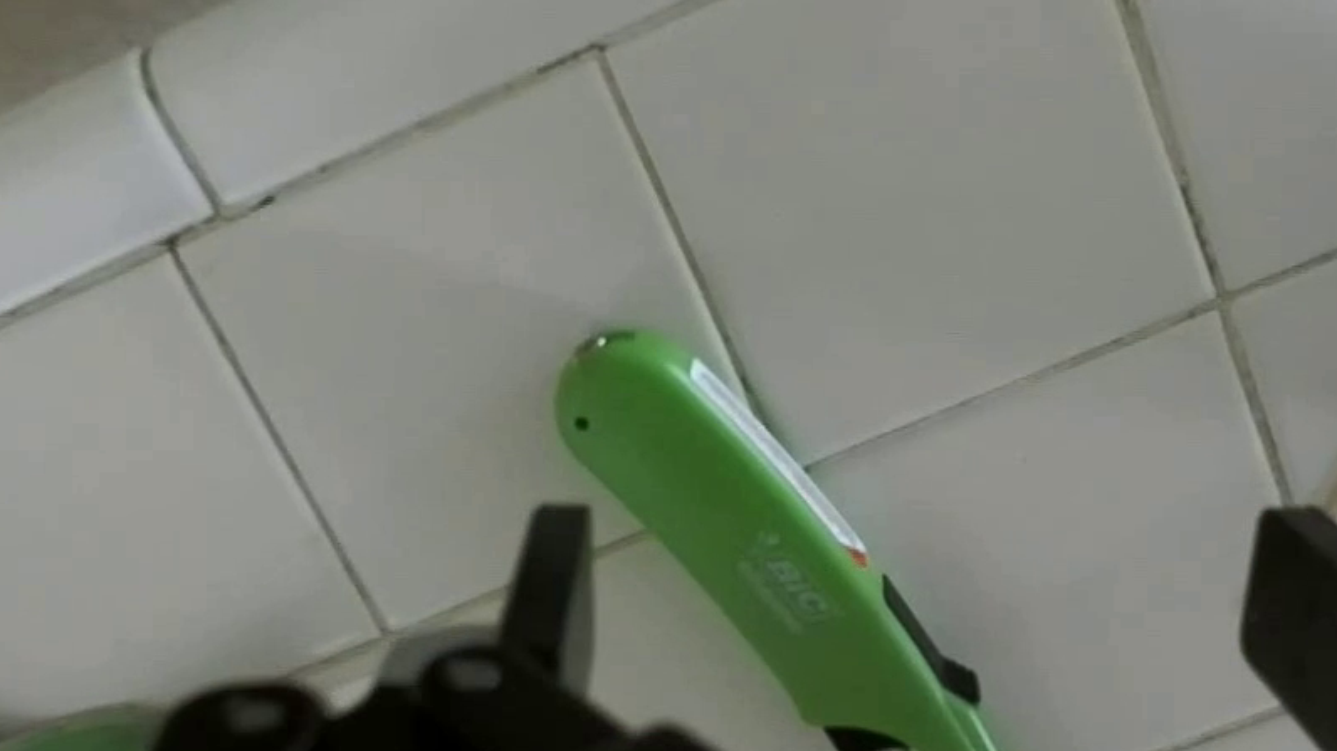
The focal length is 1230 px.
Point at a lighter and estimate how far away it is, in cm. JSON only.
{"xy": [724, 528], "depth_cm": 28.4}
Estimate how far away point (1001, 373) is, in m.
0.301
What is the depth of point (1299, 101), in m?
0.282
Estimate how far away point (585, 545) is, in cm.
14.5
